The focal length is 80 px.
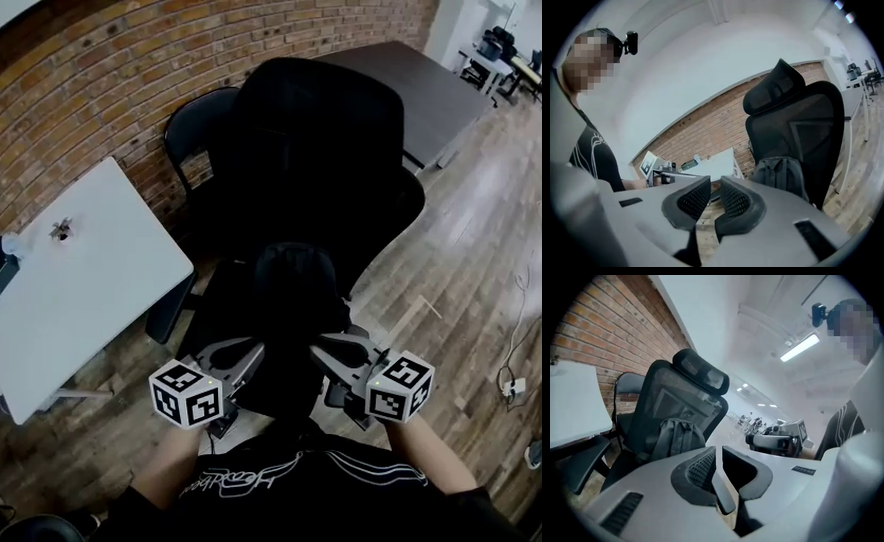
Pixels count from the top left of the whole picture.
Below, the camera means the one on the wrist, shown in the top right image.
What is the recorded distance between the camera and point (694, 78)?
0.843m

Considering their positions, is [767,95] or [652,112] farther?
[652,112]

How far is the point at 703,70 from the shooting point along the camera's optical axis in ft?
2.661

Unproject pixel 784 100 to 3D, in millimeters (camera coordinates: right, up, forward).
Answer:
(270, 142, 245)

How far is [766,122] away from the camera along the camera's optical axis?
1.213ft

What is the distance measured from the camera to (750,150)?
0.978 metres

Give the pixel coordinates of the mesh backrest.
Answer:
(800,120)

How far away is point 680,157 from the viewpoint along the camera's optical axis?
3.851 ft

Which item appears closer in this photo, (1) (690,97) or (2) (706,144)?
(1) (690,97)

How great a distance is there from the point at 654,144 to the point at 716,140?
1.185 m

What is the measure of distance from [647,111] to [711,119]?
109.5cm

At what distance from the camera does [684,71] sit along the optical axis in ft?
2.777

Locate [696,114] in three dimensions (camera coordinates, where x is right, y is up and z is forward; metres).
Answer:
(-0.279, 0.288, 1.036)

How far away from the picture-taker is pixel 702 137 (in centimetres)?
106.5

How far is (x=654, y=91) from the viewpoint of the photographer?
0.958 m

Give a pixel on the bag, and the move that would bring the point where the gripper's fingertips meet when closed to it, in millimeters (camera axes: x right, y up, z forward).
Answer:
(780, 177), offset (209, -83, 91)

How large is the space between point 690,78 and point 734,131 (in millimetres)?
888

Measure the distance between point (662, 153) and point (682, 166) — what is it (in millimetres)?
560

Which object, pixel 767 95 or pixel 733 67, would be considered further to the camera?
pixel 733 67
